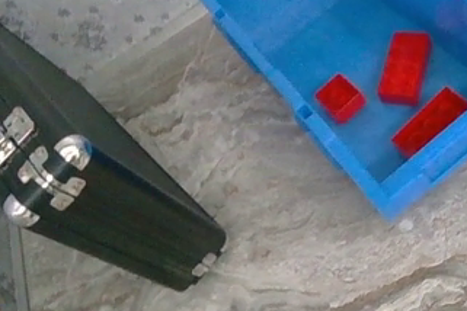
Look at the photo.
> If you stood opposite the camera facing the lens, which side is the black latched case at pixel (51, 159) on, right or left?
Right.
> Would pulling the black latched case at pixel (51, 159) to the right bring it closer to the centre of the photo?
Yes.
